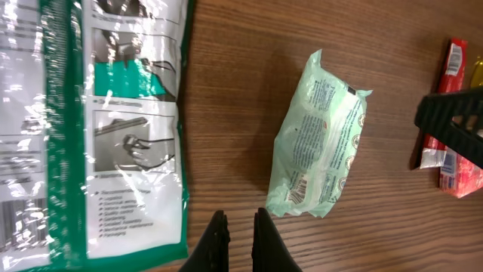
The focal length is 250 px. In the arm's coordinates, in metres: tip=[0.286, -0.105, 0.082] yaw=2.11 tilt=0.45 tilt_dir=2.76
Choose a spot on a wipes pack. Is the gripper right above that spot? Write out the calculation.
Wipes pack: pixel (318, 138)
Spot straight below the gripper: (193, 158)
Offset right in the picture ≈ 0.092 m
Offset up in the picture ≈ 0.014 m
Picture right, in the arm's axes = (cos(yaw), sin(yaw)) = (cos(2.11), sin(2.11)) = (-0.513, 0.858)
Picture up, in the arm's axes = (-sin(yaw), cos(yaw)) = (-0.858, -0.513)
Move = offset right × picture right + offset up × picture up = 0.092 × (-0.513, 0.858) + 0.014 × (-0.858, -0.513) = (-0.059, 0.072) m
Goal = tip + move = (0.286, -0.105) + (-0.059, 0.072) = (0.227, -0.033) m
Distance to move = √((-0.059)² + 0.072²) = 0.093 m
Lined up (within 0.02 m)? 0.093 ≥ 0.02, so no
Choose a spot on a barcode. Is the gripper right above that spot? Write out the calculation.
Barcode: pixel (24, 230)
Spot straight below the gripper: (193, 158)
Offset right in the picture ≈ -0.102 m
Offset up in the picture ≈ -0.030 m
Picture right, in the arm's axes = (cos(yaw), sin(yaw)) = (cos(2.11), sin(2.11)) = (-0.513, 0.858)
Picture up, in the arm's axes = (-sin(yaw), cos(yaw)) = (-0.858, -0.513)
Move = offset right × picture right + offset up × picture up = -0.102 × (-0.513, 0.858) + (-0.030) × (-0.858, -0.513) = (0.078, -0.072) m
Goal = tip + move = (0.286, -0.105) + (0.078, -0.072) = (0.364, -0.177) m
Distance to move = √(0.078² + (-0.072)²) = 0.106 m
Lined up (within 0.02 m)? 0.106 ≥ 0.02, so no
